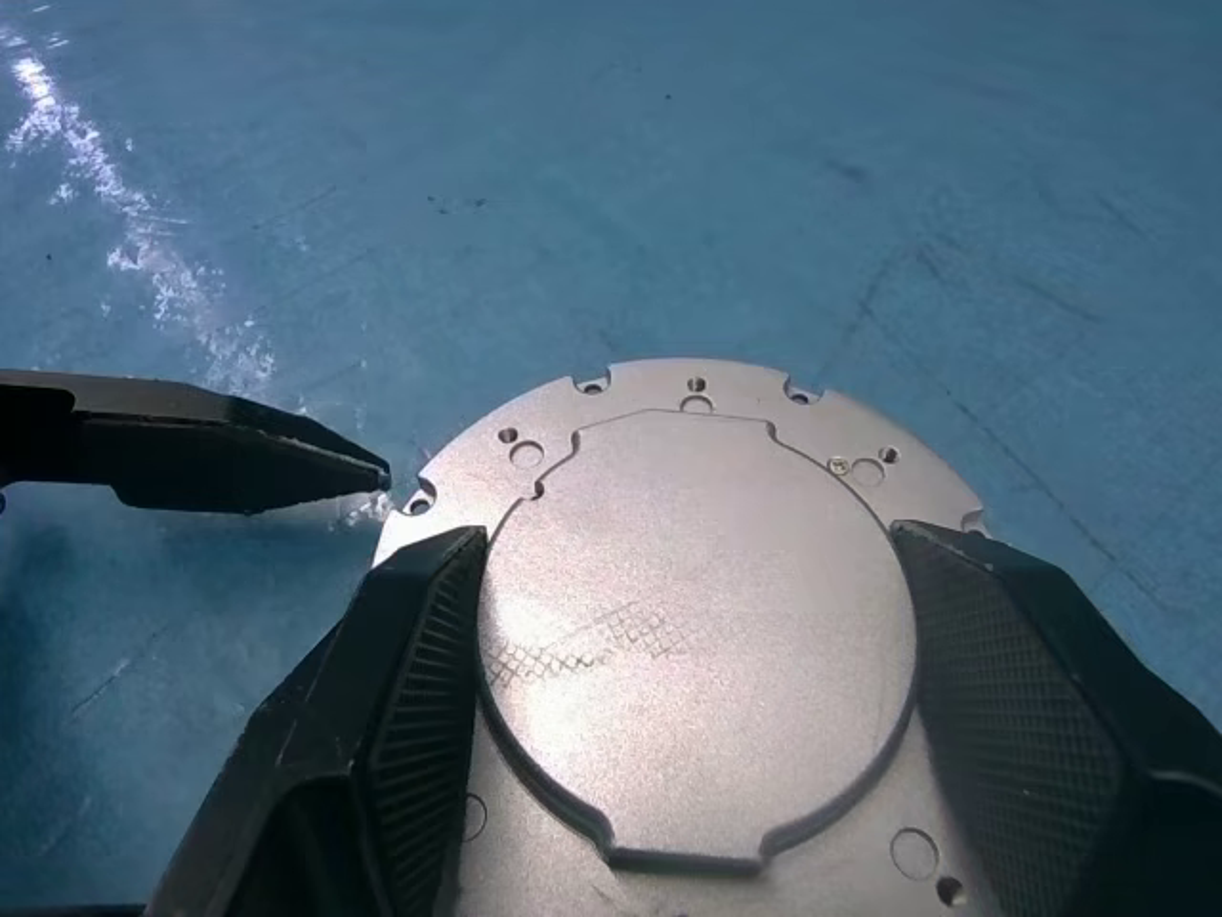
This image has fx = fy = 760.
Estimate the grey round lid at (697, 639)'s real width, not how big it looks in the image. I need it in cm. 7.4 cm
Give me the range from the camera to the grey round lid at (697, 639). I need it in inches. 3.8 in
